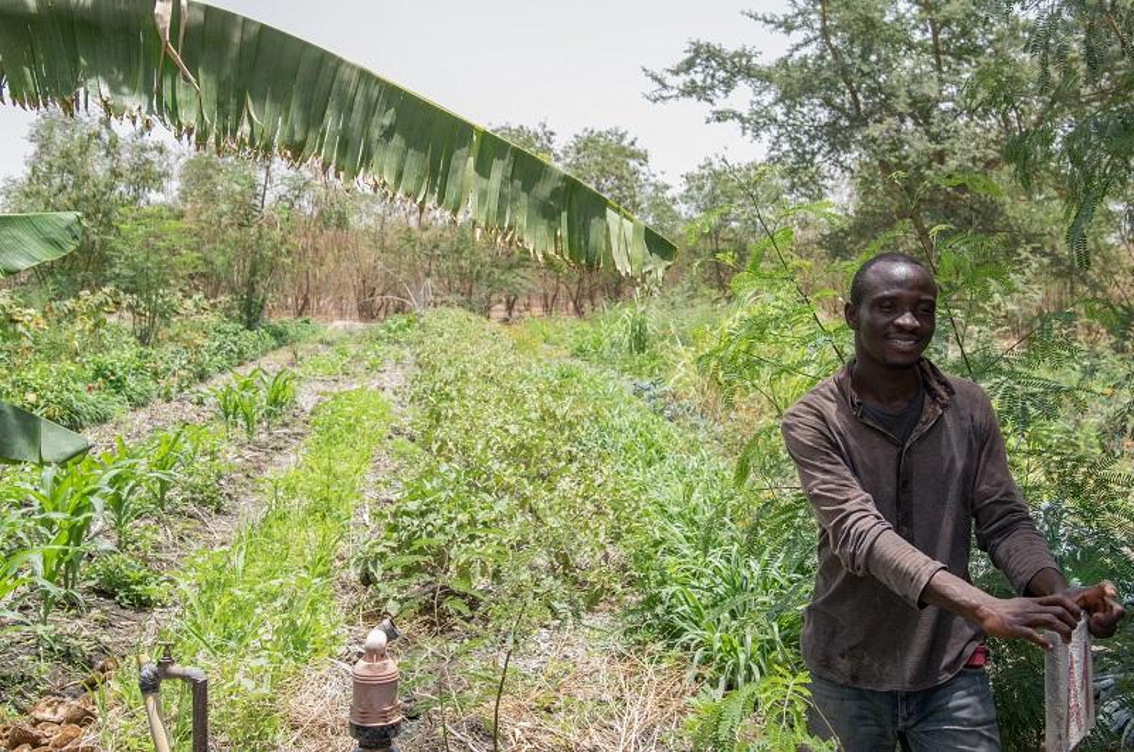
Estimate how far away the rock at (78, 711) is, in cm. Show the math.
Edges: (64, 715), (96, 715)
Actual span ≈ 11.7 cm
Span in pixels = 96 − 64 = 32 px
Focal length ≈ 1000 px
Depth = focal length × actual span ÷ span in pixels = 1000 × 11.7 ÷ 32 = 365.6 cm
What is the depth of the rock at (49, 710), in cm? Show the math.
Edges: (29, 712), (66, 712)
Actual span ≈ 12.9 cm
Span in pixels = 66 − 29 = 37 px
Depth = focal length × actual span ÷ span in pixels = 1000 × 12.9 ÷ 37 = 348.6 cm
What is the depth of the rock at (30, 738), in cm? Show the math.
Edges: (6, 739), (47, 739)
Actual span ≈ 14.1 cm
Span in pixels = 47 − 6 = 41 px
Depth = focal length × actual span ÷ span in pixels = 1000 × 14.1 ÷ 41 = 343.9 cm
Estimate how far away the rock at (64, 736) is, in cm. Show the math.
Edges: (52, 736), (81, 736)
Actual span ≈ 10.1 cm
Span in pixels = 81 − 52 = 29 px
Depth = focal length × actual span ÷ span in pixels = 1000 × 10.1 ÷ 29 = 348.3 cm
